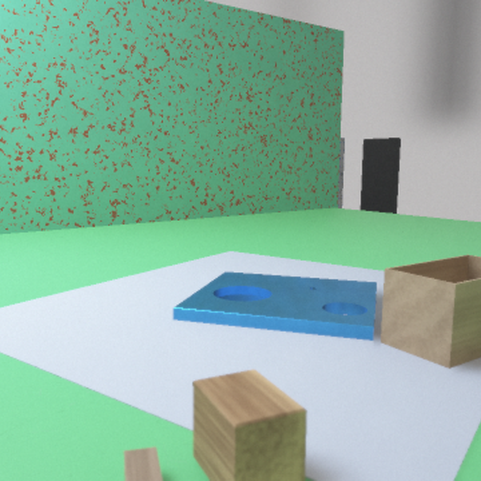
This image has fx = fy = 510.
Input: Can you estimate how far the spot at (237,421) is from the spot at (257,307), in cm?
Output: 23.1 cm
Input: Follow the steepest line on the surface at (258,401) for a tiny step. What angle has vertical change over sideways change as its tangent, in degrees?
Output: 0°
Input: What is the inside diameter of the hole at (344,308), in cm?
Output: 3.6 cm
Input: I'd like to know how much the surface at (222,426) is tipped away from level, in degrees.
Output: 90°
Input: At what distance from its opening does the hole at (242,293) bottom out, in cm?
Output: 0.8 cm
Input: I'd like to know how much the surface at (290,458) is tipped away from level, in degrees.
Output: 90°
